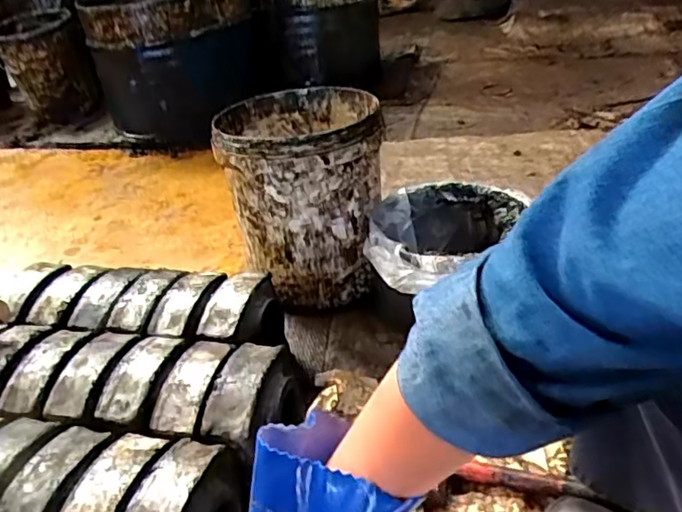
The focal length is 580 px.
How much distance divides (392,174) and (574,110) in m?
0.552

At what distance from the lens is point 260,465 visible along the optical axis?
14.21 inches

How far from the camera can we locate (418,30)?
6.775 ft

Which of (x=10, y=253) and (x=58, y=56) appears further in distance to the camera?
(x=58, y=56)

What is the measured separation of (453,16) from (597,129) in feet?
2.755

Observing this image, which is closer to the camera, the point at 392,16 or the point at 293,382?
the point at 293,382

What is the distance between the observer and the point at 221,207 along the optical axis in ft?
4.577

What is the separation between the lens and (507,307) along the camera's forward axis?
0.283 meters

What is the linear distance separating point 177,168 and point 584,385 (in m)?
1.459

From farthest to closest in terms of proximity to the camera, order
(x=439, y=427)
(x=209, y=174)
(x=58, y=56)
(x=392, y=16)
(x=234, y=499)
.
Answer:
(x=392, y=16), (x=58, y=56), (x=209, y=174), (x=234, y=499), (x=439, y=427)

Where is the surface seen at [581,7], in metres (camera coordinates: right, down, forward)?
(0.818, -0.847, 1.966)

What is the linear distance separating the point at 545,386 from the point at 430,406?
62mm

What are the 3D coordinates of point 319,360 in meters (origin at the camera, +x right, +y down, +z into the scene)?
(-0.037, 0.175, 0.973)

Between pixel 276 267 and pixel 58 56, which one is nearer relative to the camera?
pixel 276 267

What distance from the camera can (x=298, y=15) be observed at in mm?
1692

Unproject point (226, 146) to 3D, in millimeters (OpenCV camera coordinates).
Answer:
(-185, -176, 931)

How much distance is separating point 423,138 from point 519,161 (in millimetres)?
273

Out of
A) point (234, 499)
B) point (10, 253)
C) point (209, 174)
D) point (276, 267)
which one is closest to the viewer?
point (234, 499)

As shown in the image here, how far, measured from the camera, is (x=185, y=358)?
2.499 ft

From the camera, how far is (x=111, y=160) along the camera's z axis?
65.14 inches

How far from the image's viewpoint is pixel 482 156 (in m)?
1.447

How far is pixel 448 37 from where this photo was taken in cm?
197.8

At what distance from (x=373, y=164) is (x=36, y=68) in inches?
56.20
